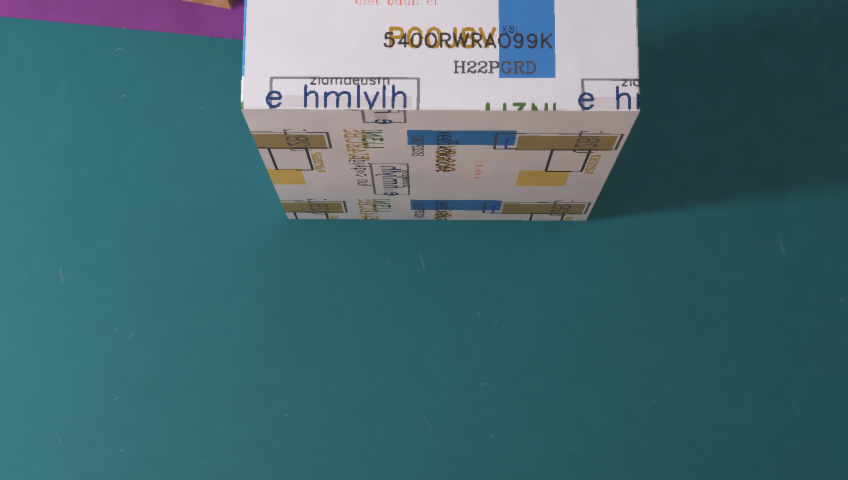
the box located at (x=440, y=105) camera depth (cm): 62
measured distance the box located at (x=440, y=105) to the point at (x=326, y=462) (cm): 27
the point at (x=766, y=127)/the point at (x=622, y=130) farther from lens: point at (x=766, y=127)
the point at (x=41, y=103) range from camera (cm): 85
